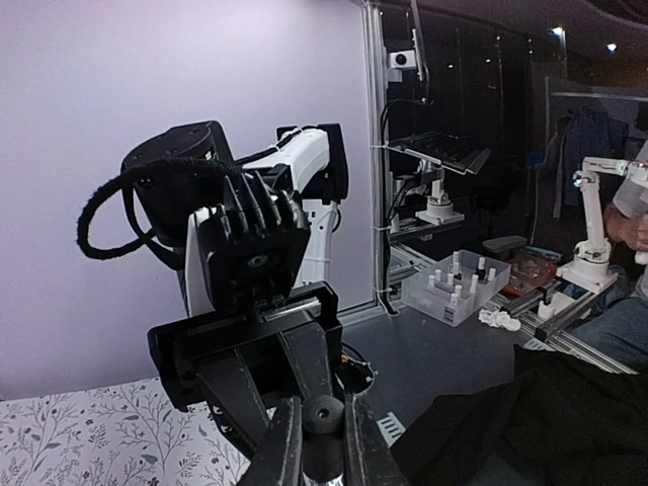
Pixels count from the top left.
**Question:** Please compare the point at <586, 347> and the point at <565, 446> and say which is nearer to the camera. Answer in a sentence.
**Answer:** Of the point at <586, 347> and the point at <565, 446>, the lower depth value goes to the point at <565, 446>.

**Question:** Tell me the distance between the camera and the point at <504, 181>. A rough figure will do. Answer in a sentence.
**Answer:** From where the picture was taken, the point at <504, 181> is about 3188 mm away.

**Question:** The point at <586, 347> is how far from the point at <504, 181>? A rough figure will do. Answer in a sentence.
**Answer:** The distance of the point at <504, 181> from the point at <586, 347> is about 3058 mm.

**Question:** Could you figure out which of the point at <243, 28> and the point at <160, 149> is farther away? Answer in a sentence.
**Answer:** Out of the point at <243, 28> and the point at <160, 149>, the one further from the camera is the point at <243, 28>.

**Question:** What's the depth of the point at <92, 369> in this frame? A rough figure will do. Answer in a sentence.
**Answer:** The camera sees the point at <92, 369> at a depth of 605 mm.

